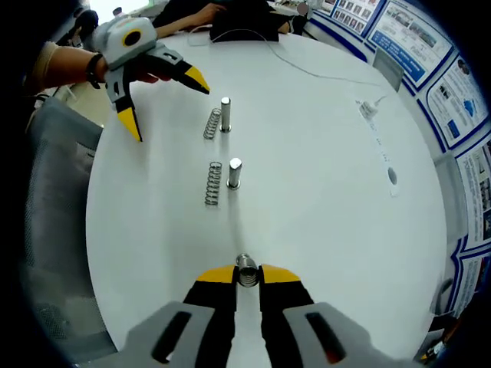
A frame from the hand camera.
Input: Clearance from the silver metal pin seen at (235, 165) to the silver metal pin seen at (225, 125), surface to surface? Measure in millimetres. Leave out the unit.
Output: 75
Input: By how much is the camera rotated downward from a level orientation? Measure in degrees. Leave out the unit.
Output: 70
